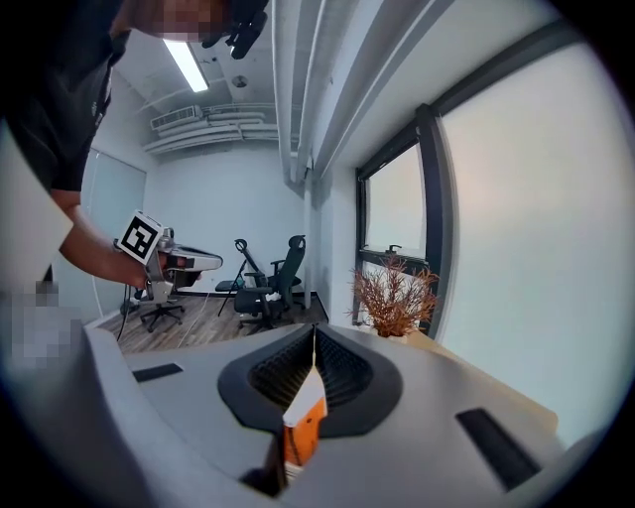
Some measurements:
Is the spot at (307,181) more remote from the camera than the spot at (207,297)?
no
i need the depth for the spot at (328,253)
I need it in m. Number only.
1.68
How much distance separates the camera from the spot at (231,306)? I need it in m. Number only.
2.09
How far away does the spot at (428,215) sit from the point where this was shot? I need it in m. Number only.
0.65
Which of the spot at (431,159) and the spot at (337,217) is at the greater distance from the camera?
spot at (337,217)
